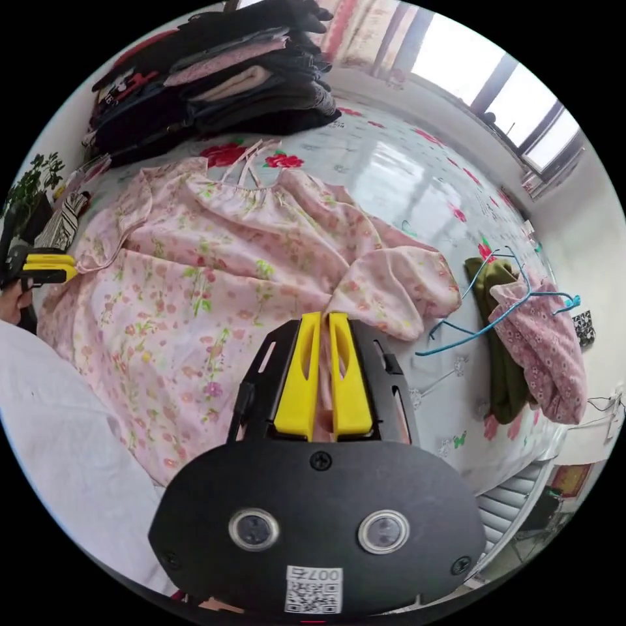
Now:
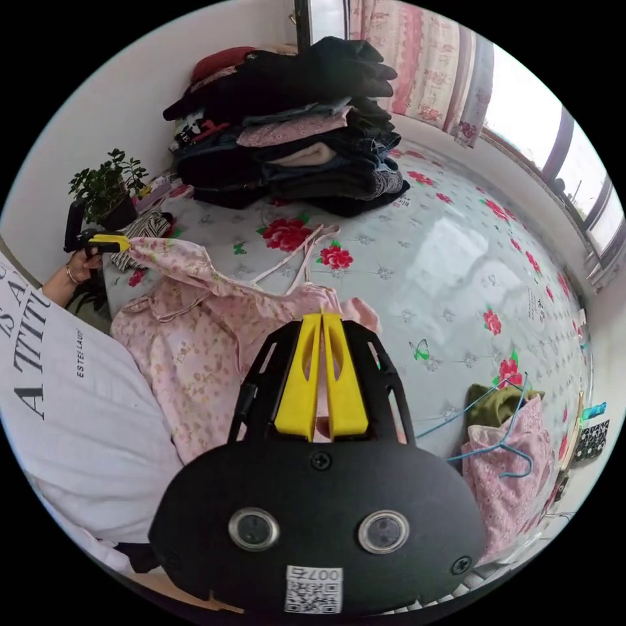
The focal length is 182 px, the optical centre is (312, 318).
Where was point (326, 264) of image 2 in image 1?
[274, 167]
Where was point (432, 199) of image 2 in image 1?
[365, 125]
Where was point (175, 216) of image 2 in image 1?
[91, 191]
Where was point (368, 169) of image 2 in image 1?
[307, 81]
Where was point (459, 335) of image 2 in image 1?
[433, 219]
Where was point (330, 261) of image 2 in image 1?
[278, 164]
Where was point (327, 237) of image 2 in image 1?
[268, 148]
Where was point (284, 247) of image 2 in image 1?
[221, 164]
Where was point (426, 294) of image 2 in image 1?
[388, 185]
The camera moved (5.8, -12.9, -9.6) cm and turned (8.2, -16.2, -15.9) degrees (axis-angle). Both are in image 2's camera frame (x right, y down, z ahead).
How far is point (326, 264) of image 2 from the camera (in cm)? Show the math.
Same point in image 1: (274, 167)
Lens distortion: too large to triangulate
Depth by eye ≈ 42.8 cm
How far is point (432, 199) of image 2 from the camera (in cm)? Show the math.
Same point in image 1: (365, 125)
Lens distortion: too large to triangulate
Depth by eye ≈ 56.6 cm
